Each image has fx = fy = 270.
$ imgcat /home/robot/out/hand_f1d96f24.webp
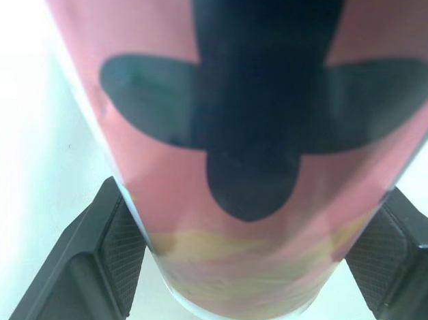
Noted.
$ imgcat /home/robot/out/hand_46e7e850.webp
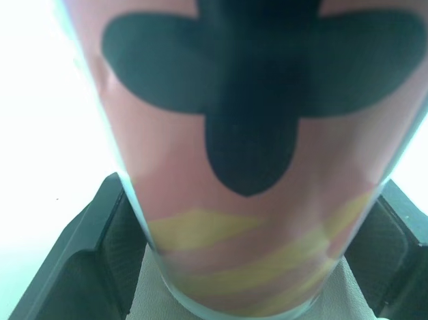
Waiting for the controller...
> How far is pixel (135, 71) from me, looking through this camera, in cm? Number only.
4.3
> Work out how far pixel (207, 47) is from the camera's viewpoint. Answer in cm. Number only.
3.8
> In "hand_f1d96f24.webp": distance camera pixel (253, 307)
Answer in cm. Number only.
6.9
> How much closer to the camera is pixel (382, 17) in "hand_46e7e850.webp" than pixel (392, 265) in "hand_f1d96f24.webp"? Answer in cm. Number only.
2.5
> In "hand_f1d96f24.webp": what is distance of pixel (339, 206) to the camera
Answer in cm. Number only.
5.5
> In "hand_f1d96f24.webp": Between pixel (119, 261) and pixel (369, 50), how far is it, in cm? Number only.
6.5
